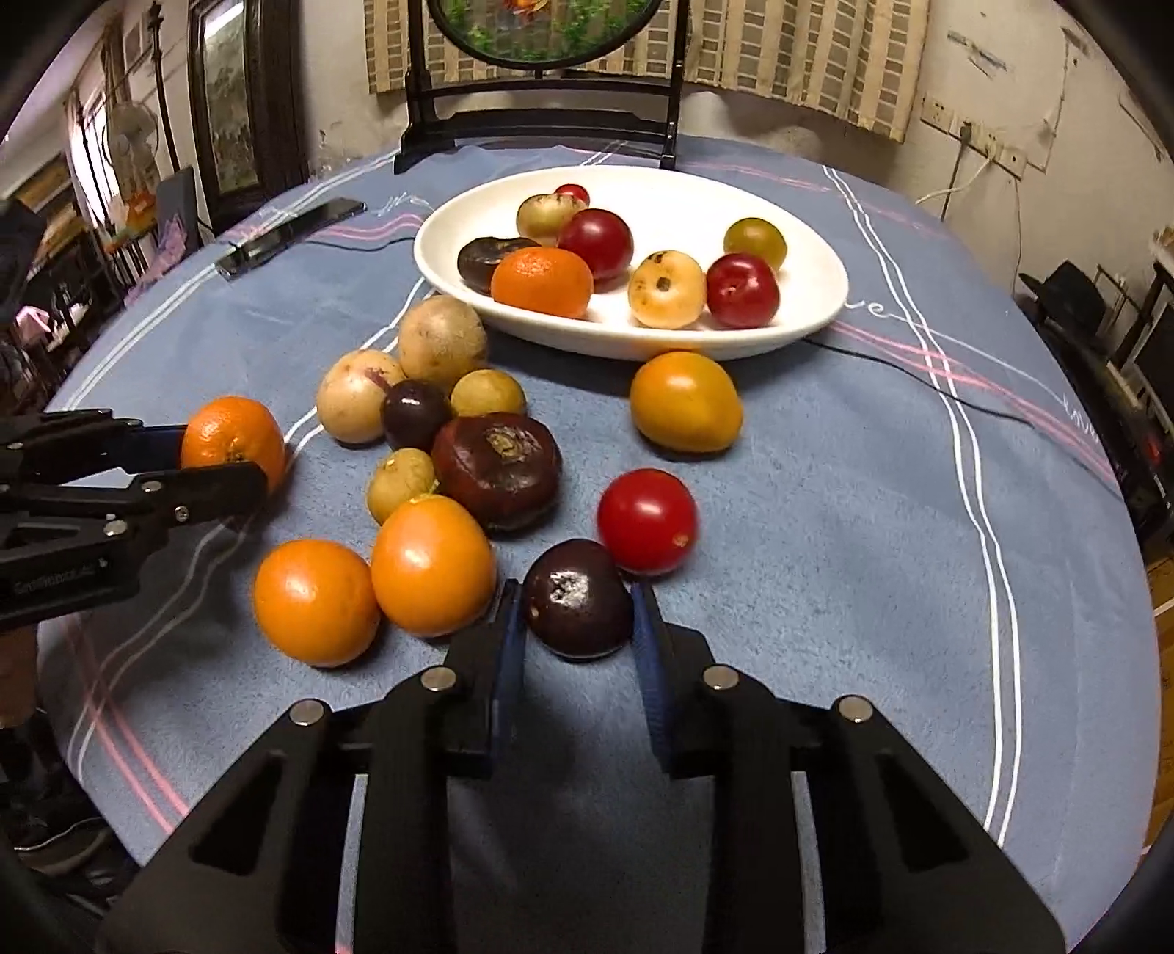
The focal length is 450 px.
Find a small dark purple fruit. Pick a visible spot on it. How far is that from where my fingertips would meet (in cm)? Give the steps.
Where the fingertips would meet: pixel (585, 603), depth ≈ 12.9 cm
Small dark purple fruit: pixel (577, 599), depth ≈ 10.9 cm
Forward = object depth - fingertip depth = 10.9 - 12.9 = -2.0 cm
Right of the fingertips ≈ -0.2 cm
Down from the fingertips ≈ -0.7 cm
Total distance = √(forward² + right² + down²) = √((-2.0)² + (-0.2)² + (-0.7)²) = 2.1 cm
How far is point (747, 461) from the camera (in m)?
0.164
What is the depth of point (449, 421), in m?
0.143
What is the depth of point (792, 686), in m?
0.113
